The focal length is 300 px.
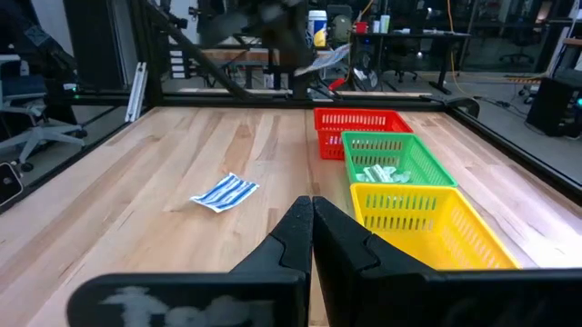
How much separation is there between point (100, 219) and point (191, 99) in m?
0.47

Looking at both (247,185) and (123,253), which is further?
(247,185)

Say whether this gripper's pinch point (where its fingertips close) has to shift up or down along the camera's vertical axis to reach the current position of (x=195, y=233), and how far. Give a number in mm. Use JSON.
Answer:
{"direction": "down", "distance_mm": 60}

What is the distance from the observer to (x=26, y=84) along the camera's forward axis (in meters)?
2.28

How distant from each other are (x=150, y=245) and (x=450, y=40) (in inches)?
172.73

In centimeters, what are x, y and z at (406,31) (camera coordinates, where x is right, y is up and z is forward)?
(140.4, 156.7, 351.1)

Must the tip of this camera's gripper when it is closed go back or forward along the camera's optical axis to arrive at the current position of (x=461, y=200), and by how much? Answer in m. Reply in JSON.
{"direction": "forward", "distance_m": 0.179}

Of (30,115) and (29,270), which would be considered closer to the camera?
(29,270)

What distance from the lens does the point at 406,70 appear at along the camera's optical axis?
392.8cm

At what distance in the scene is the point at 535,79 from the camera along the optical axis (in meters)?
3.55

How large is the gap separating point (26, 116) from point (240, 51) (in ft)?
7.11

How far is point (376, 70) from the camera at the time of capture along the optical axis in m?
3.63

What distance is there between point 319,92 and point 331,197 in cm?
44.4

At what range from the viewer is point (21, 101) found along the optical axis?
7.287 feet

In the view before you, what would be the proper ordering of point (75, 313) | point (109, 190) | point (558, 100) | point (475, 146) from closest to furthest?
point (75, 313)
point (109, 190)
point (475, 146)
point (558, 100)

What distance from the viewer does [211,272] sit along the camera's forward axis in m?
0.28

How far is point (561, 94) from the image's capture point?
8.745 feet

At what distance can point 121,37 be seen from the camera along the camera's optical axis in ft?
11.33

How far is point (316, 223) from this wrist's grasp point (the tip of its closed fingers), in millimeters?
20

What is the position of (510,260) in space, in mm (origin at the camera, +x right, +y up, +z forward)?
(167, -74, 221)

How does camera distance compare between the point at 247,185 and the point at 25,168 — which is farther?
the point at 25,168

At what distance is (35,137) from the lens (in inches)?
97.06

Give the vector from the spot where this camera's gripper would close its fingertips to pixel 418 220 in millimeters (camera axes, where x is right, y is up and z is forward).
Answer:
(129, -44, 210)

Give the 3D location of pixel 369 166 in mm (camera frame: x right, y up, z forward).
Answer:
(124, -6, 457)

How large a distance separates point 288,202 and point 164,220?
151 mm

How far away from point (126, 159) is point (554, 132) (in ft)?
11.62

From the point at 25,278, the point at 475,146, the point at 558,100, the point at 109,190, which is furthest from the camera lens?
the point at 558,100
